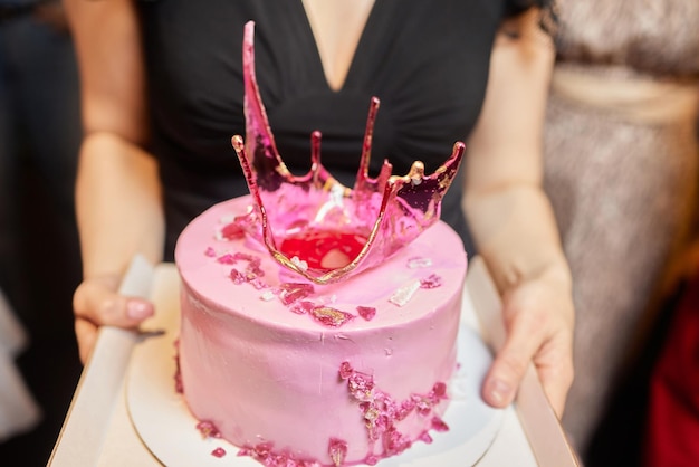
1. How far off is the sugar crown topper located at (x=326, y=205) from whoever took this picture? Use mm.
736 mm
2. Distance, the surface at (x=172, y=17) to the sugar crown topper located at (x=326, y=205)? Use mm.
190 mm
3. Range to the surface at (x=482, y=139)? Use mm.
907 mm
4. How long would a straight line from the pink sugar shard located at (x=331, y=316) to the pink cake located at (x=316, y=344) be? Use mm.
18 mm
